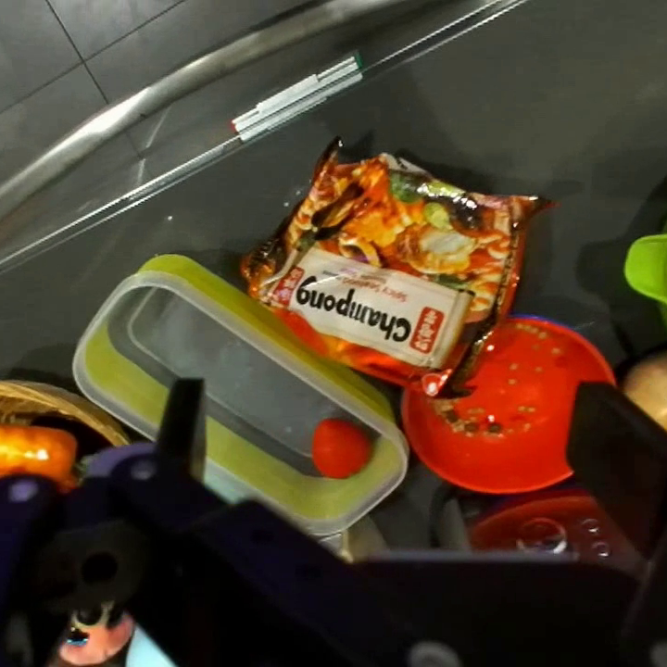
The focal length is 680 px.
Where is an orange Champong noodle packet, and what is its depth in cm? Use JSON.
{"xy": [393, 268], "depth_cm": 41.0}
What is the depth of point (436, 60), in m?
0.413
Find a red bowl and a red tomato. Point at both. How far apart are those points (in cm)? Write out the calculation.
Red bowl: at (529, 416), depth ≈ 49.3 cm
Red tomato: at (340, 448), depth ≈ 50.5 cm
Gap across the image ≈ 13.8 cm
Depth gap = 50.5 − 49.3 = 1.2 cm
Total distance = √(gap across the image² + depth gap²) = √(13.8² + 1.2²) = 13.9 cm
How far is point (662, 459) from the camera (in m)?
0.126
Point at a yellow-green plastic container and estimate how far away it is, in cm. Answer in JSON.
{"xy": [237, 371], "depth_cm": 52.8}
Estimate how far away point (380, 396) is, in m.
0.499
